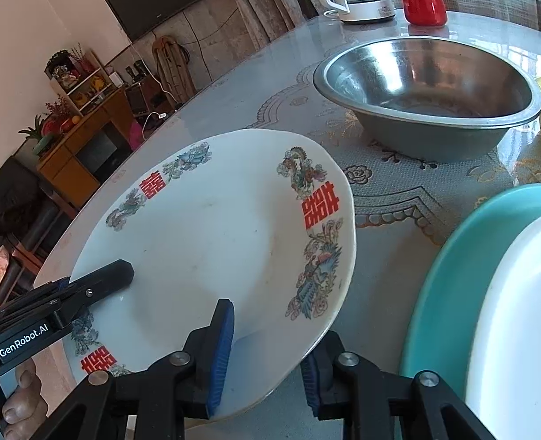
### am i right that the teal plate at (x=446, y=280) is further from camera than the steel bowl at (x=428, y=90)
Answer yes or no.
No

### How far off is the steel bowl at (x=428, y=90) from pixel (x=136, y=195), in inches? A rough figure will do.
11

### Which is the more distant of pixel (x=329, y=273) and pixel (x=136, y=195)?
pixel (x=136, y=195)

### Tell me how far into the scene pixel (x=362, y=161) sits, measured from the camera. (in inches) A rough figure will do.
7

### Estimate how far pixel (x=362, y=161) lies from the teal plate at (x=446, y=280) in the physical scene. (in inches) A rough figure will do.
4

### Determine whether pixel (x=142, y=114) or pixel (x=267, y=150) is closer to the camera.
pixel (x=267, y=150)

